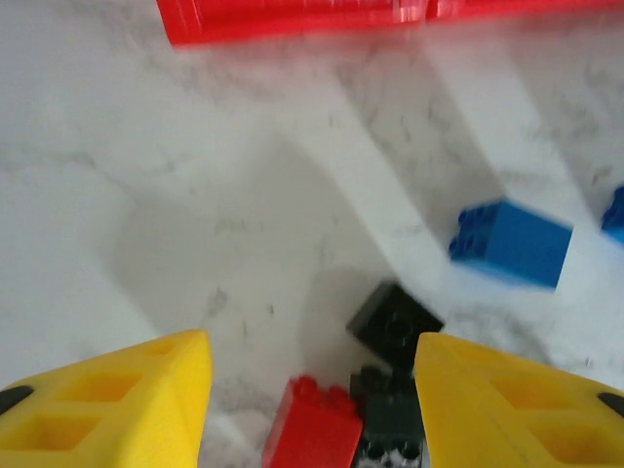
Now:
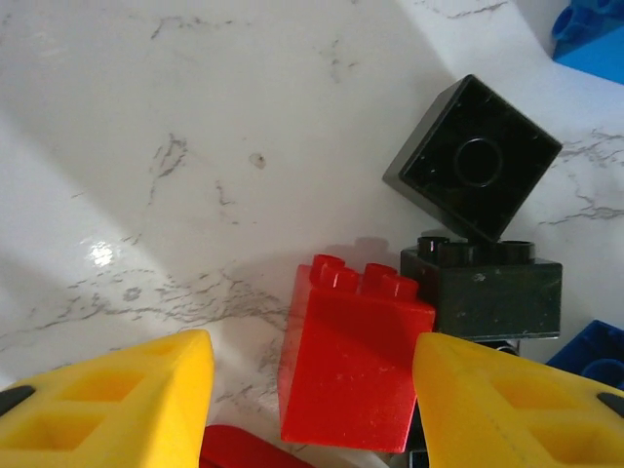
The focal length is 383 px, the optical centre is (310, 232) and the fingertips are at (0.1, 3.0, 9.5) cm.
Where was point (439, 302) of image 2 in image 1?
[365, 416]
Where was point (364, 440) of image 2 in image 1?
out of view
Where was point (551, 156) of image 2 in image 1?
[440, 328]
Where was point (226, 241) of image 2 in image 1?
[244, 358]
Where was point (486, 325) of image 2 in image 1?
[391, 430]
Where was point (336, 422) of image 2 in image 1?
out of view
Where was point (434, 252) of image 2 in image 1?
[367, 380]
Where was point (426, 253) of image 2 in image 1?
[364, 380]
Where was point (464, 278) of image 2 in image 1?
[381, 401]
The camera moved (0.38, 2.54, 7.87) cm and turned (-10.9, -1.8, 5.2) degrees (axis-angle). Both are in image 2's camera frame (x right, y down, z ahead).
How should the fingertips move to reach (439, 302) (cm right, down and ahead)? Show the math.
Same point in image 1: (365, 416)
Lens distortion: small
Without the rotation = (365, 416) rotated by (10.9, 1.8, -5.2) degrees = (386, 328)
Parallax in x = 386 - 439 = -53 px
Pixels from centre = 386 - 310 = 76 px
Depth = (focal length * move right - pixels from centre * move ahead) / parallax = (383 * 0.38 - 76 * 7.87) / (-53) = (145.54 - 598.12) / (-53) = -452.58 / (-53) = 8.5 cm
Right of the camera = (x - centre x) * depth / focal length = (439 - 310) * 8.5 / 383 = 2.9 cm
Down from the camera = (y - centre y) * depth / focal length = (302 - 232) * 8.5 / 383 = 1.6 cm
From the fingertips = (right, down, depth) - fingertips = (2.9, 1.6, 8.5) - (0.1, 3.0, 9.5) = (2.8, -1.4, -1.0) cm
Would the fingertips close on that exact spot? maybe
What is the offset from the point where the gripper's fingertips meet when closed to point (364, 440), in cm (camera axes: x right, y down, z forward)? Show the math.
Same point in image 1: out of view, so can't triangulate
Depth by eye ~ 9.5 cm
Right of the camera = (x - centre x) * depth / focal length = (364 - 310) * 9.5 / 383 = 1.3 cm
Down from the camera = (y - centre y) * depth / focal length = (440 - 232) * 9.5 / 383 = 5.2 cm
From the fingertips = (right, down, depth) - fingertips = (1.3, 5.2, 9.5) - (0.1, 3.0, 9.5) = (1.2, 2.2, 0.0) cm
Would the fingertips close on that exact spot? no
